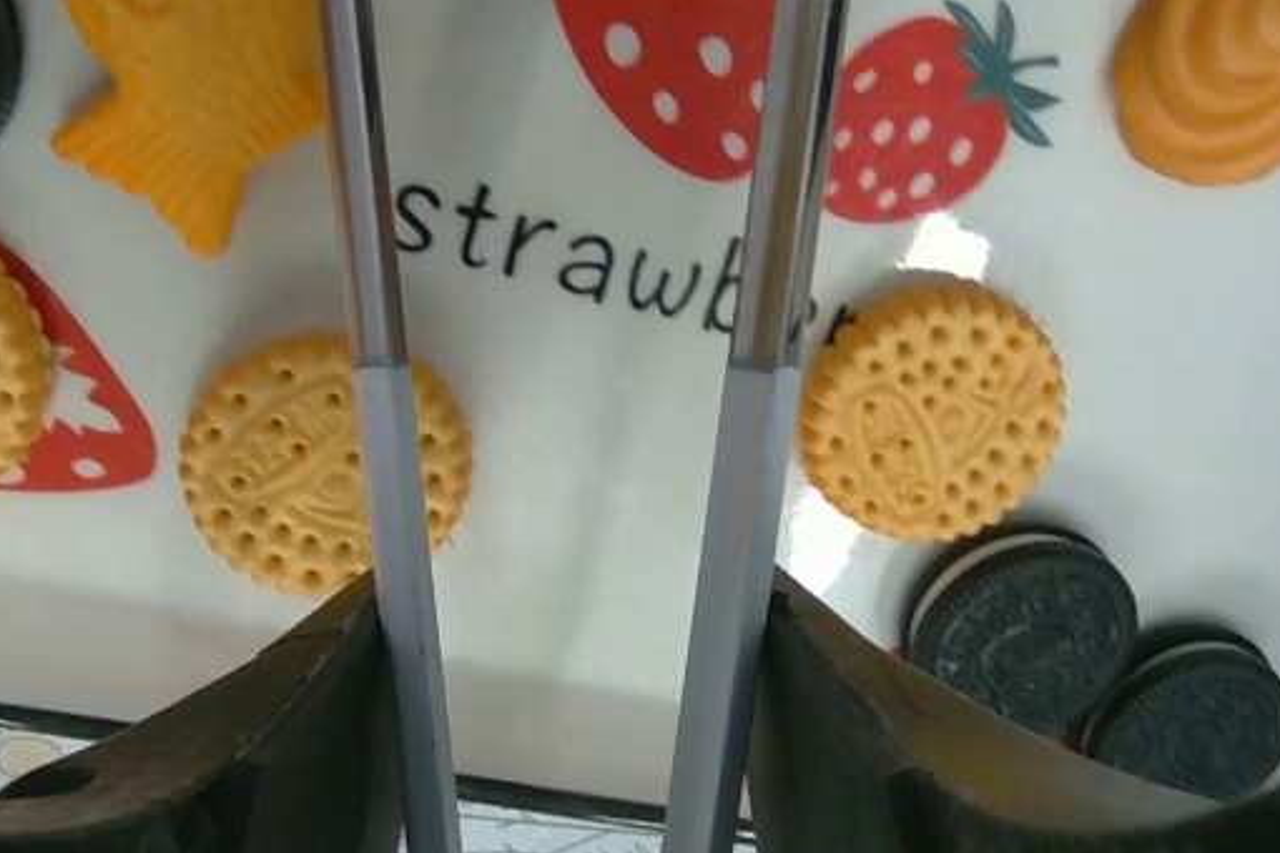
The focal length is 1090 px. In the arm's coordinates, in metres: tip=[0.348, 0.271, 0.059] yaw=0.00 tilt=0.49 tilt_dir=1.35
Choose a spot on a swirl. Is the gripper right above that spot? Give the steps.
Swirl: at (1243, 43)
Spot straight below the gripper: (546, 438)
Gap right in the image ≈ 0.110 m
Gap up in the image ≈ 0.066 m
Image right, in the arm's axes = (cos(yaw), sin(yaw)) = (cos(0.00), sin(0.00)) = (1.000, 0.000)
Image up, in the arm's axes = (-sin(yaw), cos(yaw)) = (0.000, 1.000)
Move = gap right × image right + gap up × image up = 0.110 × (1.000, 0.000) + 0.066 × (0.000, 1.000) = (0.110, 0.066) m
Target = tip + move = (0.348, 0.271) + (0.110, 0.066) = (0.458, 0.337) m
Length of the move = √(0.110² + 0.066²) = 0.128 m
Lined up (within 0.02 m)? 0.128 ≥ 0.02, so no
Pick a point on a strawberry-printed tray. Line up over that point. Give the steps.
Strawberry-printed tray: at (1266, 334)
Spot straight below the gripper: (546, 438)
Gap right in the image ≈ 0.137 m
Gap up in the image ≈ 0.014 m
Image right, in the arm's axes = (cos(yaw), sin(yaw)) = (cos(0.00), sin(0.00)) = (1.000, 0.000)
Image up, in the arm's axes = (-sin(yaw), cos(yaw)) = (0.000, 1.000)
Move = gap right × image right + gap up × image up = 0.137 × (1.000, 0.000) + 0.014 × (0.000, 1.000) = (0.137, 0.014) m
Target = tip + move = (0.348, 0.271) + (0.137, 0.014) = (0.485, 0.285) m
Length of the move = √(0.137² + 0.014²) = 0.138 m
Lined up before the move (within 0.02 m)? 0.138 ≥ 0.02, so no
